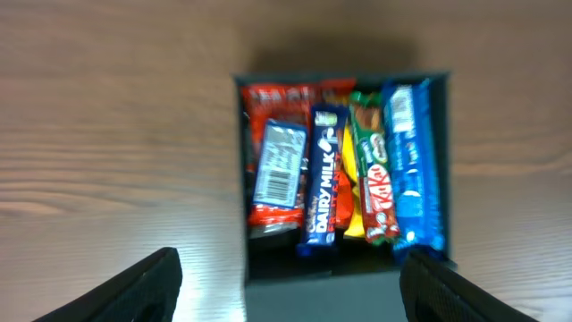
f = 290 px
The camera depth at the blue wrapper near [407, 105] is 26.7 cm.
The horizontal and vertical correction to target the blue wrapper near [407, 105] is 11.1 cm right and 0.1 cm up.
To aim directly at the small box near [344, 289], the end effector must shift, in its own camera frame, down.
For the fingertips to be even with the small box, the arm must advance 11.5 cm.
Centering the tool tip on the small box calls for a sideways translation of 5.2 cm right.
